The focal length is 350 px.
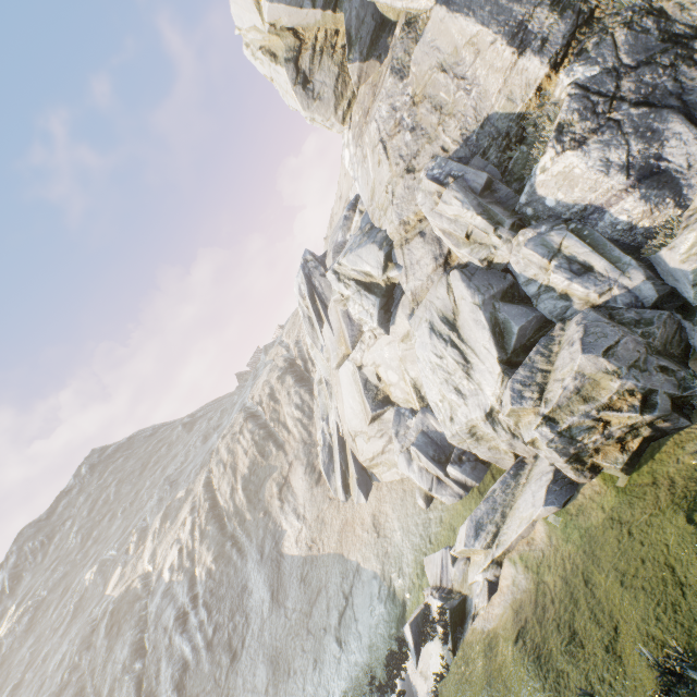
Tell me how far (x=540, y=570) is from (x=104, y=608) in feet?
169

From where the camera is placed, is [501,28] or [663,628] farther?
[501,28]

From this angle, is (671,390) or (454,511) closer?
(671,390)

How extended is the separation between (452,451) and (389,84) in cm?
1556

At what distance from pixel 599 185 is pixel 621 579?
879cm

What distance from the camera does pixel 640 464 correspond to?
7285 mm

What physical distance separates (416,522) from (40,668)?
58.0 metres

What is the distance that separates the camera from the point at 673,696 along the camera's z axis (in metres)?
4.48

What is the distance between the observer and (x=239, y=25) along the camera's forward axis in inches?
750

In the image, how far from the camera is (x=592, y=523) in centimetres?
752

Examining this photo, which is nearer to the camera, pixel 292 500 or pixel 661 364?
pixel 661 364

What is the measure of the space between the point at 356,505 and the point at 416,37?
2249 centimetres

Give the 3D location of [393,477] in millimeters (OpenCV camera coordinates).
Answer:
(2391, 6828, 18438)

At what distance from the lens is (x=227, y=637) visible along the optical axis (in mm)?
23328

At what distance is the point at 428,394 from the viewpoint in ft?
44.7

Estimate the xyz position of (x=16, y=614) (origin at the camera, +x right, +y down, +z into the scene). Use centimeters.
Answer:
(-5959, 4785, 6262)

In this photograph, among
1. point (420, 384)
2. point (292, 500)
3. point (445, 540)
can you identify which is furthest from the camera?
point (292, 500)

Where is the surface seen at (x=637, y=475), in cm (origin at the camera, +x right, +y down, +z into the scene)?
(598, 263, 721)

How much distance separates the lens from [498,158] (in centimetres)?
1135

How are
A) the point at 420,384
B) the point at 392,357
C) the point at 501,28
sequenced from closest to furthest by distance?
the point at 501,28
the point at 420,384
the point at 392,357

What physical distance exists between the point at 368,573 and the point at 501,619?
30.9 ft

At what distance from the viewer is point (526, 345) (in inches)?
408

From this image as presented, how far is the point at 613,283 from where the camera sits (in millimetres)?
8570
